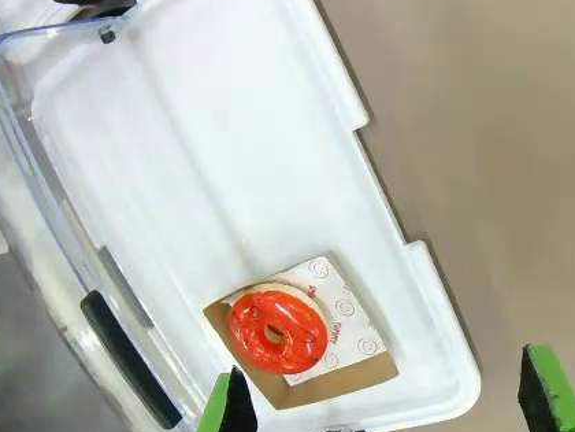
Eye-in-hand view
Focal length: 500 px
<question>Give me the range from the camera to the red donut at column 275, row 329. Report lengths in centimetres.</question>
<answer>43.8 cm.</answer>
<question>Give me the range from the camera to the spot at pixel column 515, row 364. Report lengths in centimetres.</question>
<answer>40.3 cm.</answer>
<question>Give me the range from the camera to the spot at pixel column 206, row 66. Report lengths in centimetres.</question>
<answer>39.3 cm.</answer>
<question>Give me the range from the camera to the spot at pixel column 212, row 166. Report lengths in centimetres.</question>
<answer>42.5 cm.</answer>
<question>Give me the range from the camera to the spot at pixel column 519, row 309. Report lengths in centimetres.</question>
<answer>38.4 cm.</answer>
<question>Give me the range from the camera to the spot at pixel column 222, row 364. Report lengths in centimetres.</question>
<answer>50.6 cm.</answer>
